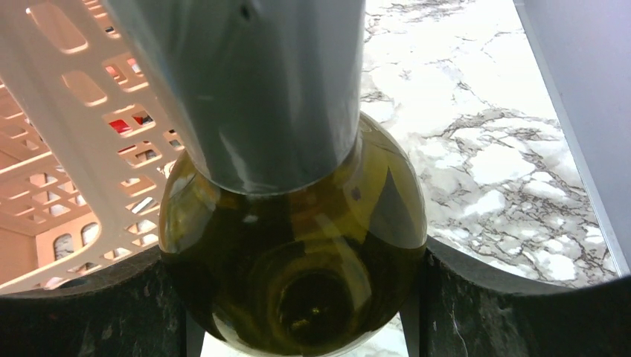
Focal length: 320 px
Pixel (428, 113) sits 323 millimeters from the camera.
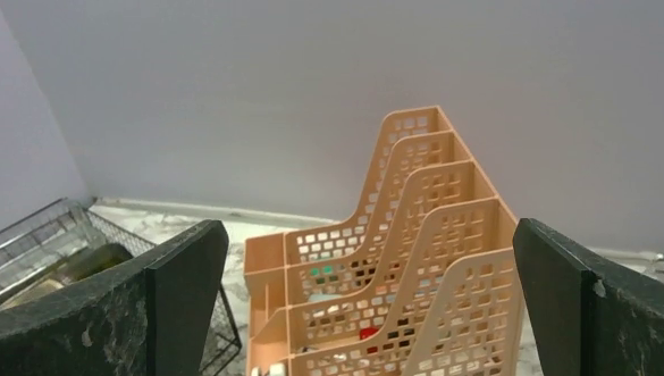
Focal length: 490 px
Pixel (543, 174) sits 779 millimeters from the camera.
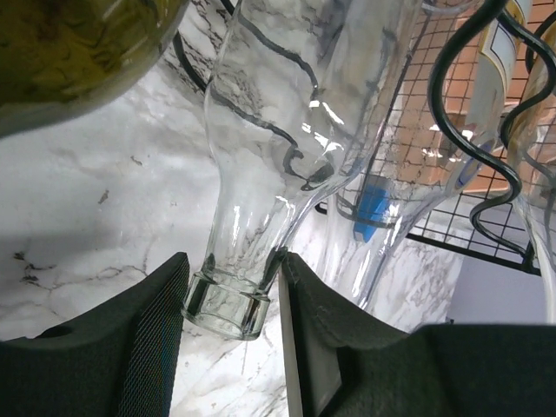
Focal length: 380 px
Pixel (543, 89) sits 142 millimeters from the camera.
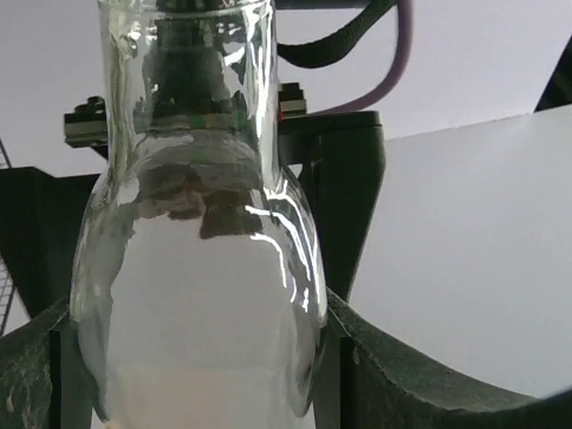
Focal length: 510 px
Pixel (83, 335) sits 103 millimeters from the camera.
